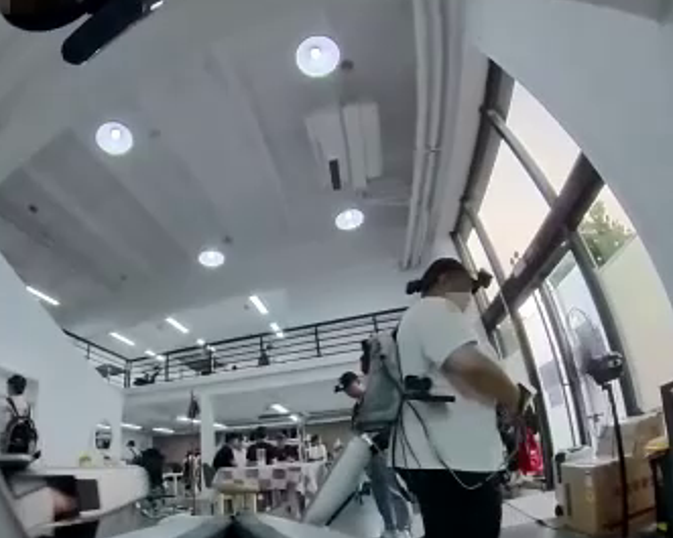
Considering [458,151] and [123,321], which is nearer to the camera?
[458,151]

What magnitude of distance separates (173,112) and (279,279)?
13.181 feet

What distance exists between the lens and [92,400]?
336.8cm

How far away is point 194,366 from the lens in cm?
622.3

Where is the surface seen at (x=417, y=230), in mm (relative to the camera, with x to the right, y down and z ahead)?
(1530, -745, 6200)

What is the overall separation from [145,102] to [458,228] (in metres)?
5.564

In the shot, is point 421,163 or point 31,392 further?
point 421,163

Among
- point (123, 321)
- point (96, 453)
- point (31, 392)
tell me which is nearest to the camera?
point (31, 392)

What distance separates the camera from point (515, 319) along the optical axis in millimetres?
4184

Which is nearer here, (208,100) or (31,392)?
(31,392)

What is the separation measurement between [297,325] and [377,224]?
109.95 inches

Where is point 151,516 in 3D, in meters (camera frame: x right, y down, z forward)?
(-2.270, 3.171, 2.598)

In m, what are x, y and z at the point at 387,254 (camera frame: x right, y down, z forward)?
(1.134, -0.328, 7.311)

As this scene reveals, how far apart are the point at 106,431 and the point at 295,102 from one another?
6092 millimetres

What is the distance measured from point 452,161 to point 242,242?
4509 millimetres

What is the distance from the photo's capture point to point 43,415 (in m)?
2.380

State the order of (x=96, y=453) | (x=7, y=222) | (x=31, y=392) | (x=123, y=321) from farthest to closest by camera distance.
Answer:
(x=123, y=321) > (x=7, y=222) > (x=96, y=453) > (x=31, y=392)

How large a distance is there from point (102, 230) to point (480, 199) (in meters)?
7.091

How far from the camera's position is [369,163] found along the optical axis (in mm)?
5361

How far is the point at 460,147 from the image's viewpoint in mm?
4640

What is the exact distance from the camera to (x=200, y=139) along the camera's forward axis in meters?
4.890

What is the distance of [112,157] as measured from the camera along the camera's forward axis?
4527 millimetres

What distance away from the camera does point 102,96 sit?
1132 millimetres
